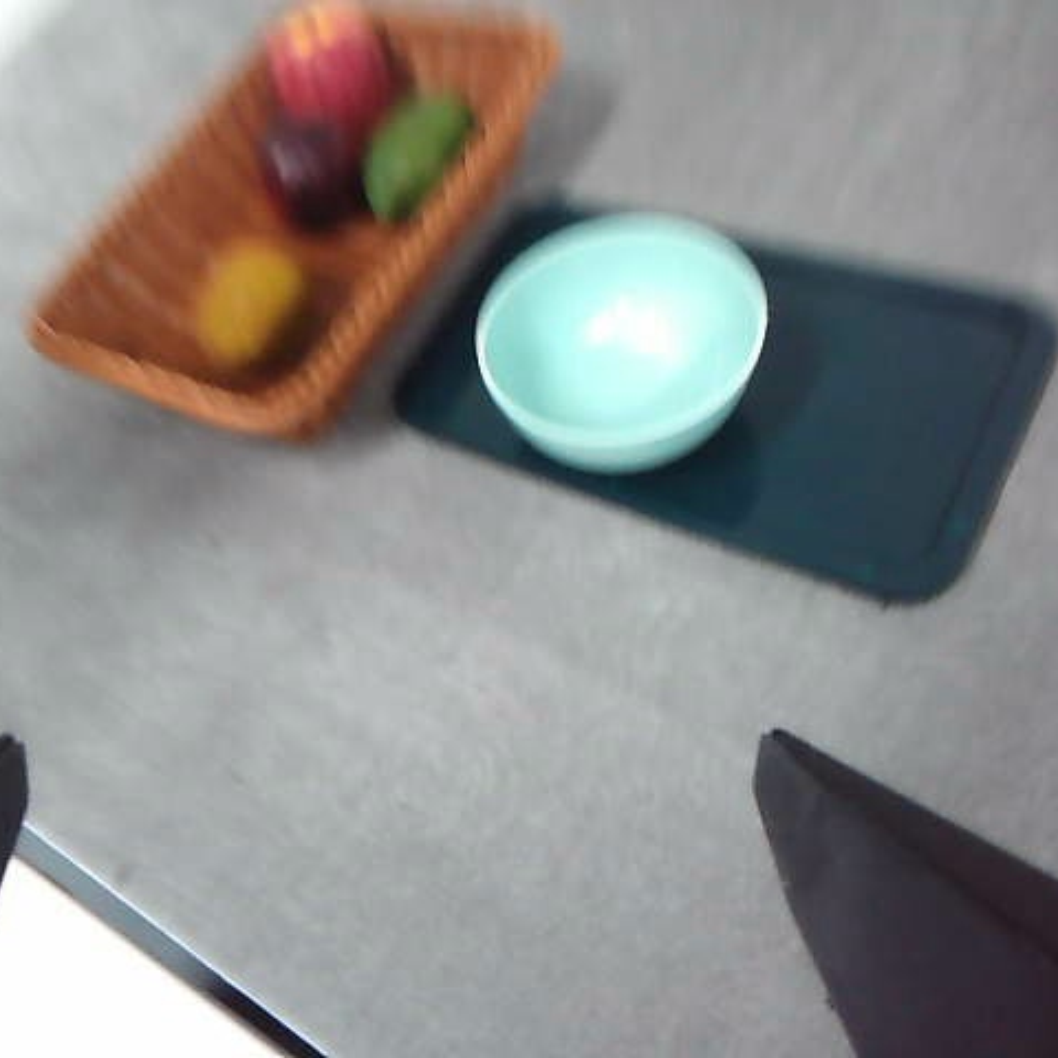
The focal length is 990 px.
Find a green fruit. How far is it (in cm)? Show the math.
Pixel: (424, 133)
Edges: (372, 208), (450, 93)
Size in pixels = √((450 − 372)² + (208 − 93)²) = 139 px
Real size ≈ 7.3 cm
Distance = focal length × real size / size in pixels = 990 × 7.3 / 139 = 52.0 cm
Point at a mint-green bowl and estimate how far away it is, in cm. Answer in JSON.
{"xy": [620, 331], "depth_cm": 47.0}
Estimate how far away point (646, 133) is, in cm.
55.6
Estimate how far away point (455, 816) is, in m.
0.40
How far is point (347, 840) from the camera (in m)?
0.40
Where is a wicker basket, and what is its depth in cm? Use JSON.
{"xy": [115, 318], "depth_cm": 55.6}
